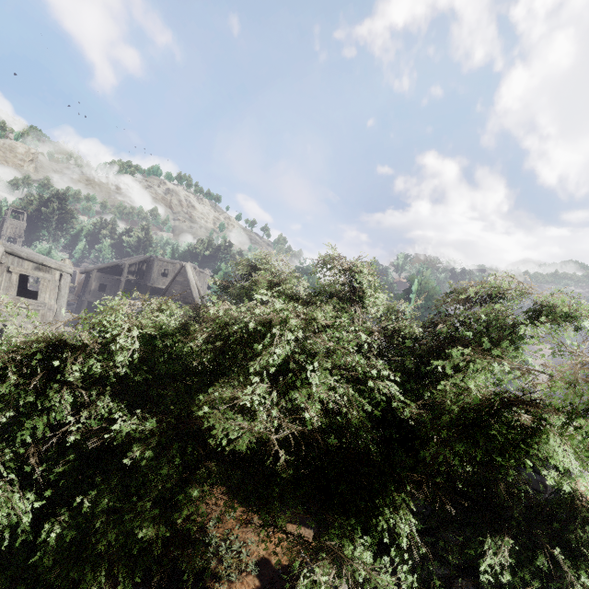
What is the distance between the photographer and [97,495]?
12.8 ft

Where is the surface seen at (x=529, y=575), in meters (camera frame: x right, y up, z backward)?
(3.49, -4.18, -4.38)

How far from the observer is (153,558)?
8430 mm

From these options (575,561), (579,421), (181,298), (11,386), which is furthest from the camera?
(181,298)

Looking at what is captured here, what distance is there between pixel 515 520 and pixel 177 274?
2329cm

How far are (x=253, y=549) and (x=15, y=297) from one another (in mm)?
12864

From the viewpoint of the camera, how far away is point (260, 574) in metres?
7.93

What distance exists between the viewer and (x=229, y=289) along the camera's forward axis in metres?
13.7

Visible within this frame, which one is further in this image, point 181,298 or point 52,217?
point 52,217

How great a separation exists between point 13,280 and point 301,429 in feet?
46.7

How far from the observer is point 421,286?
86.0 ft

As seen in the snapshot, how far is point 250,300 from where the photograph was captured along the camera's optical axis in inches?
538

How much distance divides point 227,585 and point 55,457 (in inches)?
245

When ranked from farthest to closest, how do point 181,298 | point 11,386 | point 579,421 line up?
1. point 181,298
2. point 11,386
3. point 579,421

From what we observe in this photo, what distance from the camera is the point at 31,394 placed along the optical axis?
380 centimetres

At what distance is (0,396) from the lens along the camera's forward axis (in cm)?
380

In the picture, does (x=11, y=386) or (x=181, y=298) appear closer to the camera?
(x=11, y=386)

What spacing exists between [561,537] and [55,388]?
745cm

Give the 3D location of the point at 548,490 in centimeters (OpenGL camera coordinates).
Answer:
(676, -521, -785)

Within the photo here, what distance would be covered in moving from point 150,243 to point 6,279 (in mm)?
61088

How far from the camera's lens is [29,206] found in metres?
73.4

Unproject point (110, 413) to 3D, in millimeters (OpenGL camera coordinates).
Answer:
(-3000, -1948, -4812)

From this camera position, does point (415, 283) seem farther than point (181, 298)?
Yes
